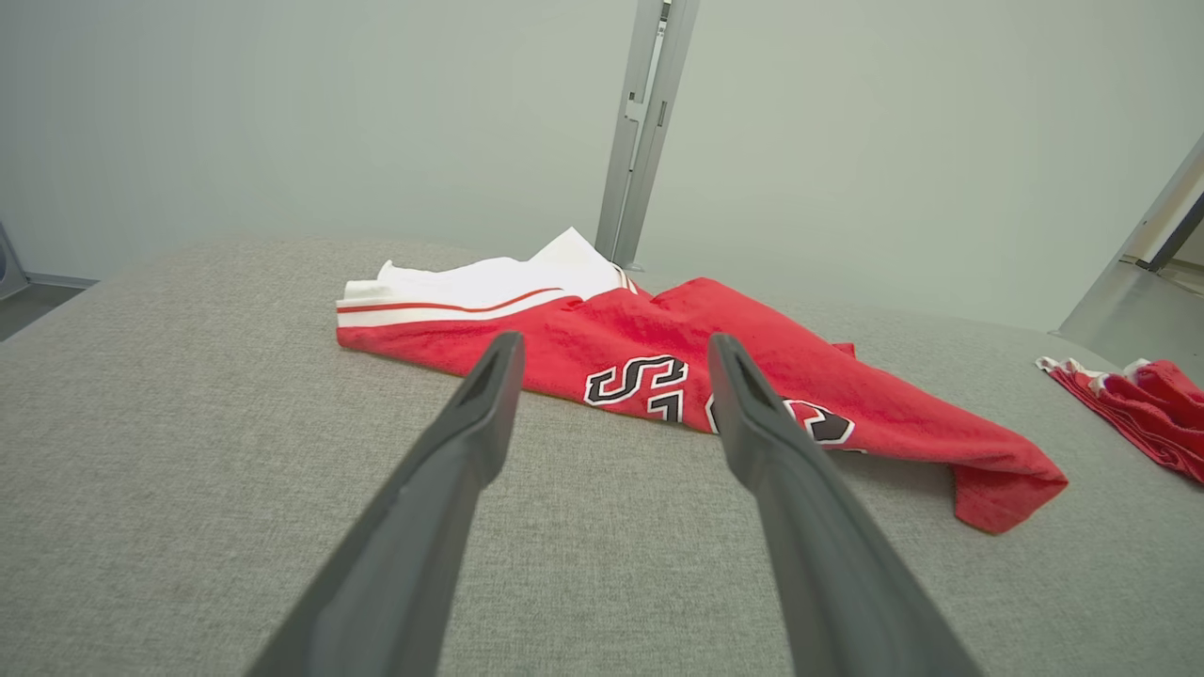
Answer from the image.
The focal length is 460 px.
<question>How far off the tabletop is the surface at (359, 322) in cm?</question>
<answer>Relative to the tabletop, the height of the surface at (359, 322) is 1.7 centimeters.</answer>
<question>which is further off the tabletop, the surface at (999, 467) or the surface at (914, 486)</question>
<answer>Of the surface at (999, 467) and the surface at (914, 486), the surface at (999, 467) is higher.</answer>
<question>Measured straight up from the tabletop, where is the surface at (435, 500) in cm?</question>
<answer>The surface at (435, 500) is 13.5 centimeters above the tabletop.</answer>
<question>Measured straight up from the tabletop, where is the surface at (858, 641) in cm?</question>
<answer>The surface at (858, 641) is 14.9 centimeters above the tabletop.</answer>
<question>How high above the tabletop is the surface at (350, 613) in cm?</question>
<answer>Relative to the tabletop, the height of the surface at (350, 613) is 13.7 centimeters.</answer>
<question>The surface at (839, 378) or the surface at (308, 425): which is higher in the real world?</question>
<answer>The one that's higher is the surface at (839, 378).</answer>
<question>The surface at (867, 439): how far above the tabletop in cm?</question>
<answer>Measured up from the tabletop, the surface at (867, 439) is at 3.0 centimeters.</answer>
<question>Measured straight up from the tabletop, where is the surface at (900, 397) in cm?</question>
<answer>Measured up from the tabletop, the surface at (900, 397) is at 4.2 centimeters.</answer>
